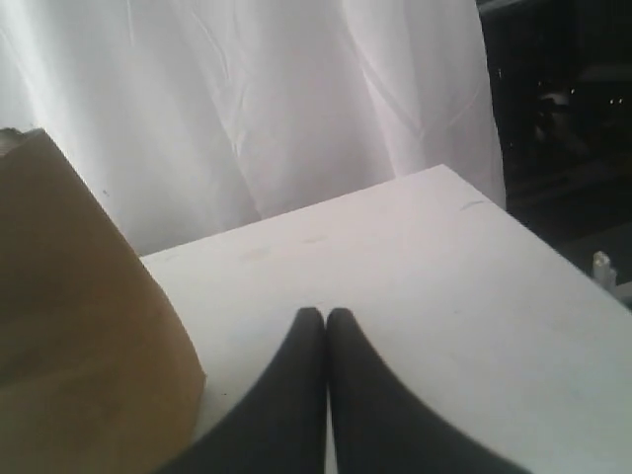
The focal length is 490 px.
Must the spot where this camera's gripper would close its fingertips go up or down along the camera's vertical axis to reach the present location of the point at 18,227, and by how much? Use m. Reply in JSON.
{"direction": "up", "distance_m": 0.028}

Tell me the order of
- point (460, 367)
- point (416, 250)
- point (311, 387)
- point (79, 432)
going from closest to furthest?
point (311, 387), point (79, 432), point (460, 367), point (416, 250)

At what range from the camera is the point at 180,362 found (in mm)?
396

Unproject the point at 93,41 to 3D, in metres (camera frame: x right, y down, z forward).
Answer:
(-0.321, -0.253, 0.712)

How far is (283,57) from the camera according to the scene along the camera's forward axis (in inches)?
29.26

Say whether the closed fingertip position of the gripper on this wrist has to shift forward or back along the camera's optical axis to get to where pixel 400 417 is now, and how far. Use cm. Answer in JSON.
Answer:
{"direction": "back", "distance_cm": 4.7}

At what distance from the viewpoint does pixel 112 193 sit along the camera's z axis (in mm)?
809

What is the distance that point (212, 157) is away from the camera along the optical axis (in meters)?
0.798

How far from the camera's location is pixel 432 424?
0.072m

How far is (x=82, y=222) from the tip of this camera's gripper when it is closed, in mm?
220

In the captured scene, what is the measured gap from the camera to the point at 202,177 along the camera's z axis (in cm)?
81.1

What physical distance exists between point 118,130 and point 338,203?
0.363 meters

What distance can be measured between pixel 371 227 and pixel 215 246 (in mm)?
232

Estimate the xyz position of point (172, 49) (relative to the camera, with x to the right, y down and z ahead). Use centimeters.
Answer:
(-21.1, -24.7, 72.6)

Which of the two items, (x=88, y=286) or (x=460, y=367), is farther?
(x=460, y=367)

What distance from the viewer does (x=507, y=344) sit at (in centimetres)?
40.1

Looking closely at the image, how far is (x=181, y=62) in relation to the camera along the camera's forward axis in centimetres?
73.4

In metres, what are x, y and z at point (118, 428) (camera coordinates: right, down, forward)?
(-0.124, 0.134, 0.311)

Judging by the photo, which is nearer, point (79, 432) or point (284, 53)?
point (79, 432)

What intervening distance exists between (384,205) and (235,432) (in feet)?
2.102

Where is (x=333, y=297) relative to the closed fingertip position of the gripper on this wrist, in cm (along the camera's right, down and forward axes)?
(1.8, 5.4, 40.0)

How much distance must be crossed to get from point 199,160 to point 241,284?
0.289m

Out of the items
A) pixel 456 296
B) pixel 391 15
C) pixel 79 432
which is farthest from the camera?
pixel 391 15

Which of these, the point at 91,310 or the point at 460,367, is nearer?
the point at 91,310

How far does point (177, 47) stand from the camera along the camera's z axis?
0.725 m

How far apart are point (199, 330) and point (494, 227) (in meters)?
0.352

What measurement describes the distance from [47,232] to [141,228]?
0.590 meters
